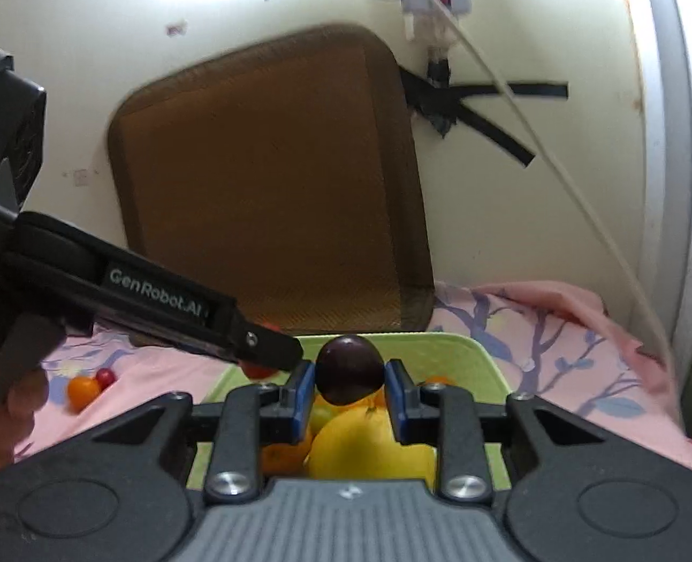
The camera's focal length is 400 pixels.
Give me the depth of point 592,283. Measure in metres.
0.393m
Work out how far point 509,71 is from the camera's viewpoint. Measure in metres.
0.349m
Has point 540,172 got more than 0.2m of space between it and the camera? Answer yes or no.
yes
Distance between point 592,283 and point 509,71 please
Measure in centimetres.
25.1cm
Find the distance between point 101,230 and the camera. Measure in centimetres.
48.9cm
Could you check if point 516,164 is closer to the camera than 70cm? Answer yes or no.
yes
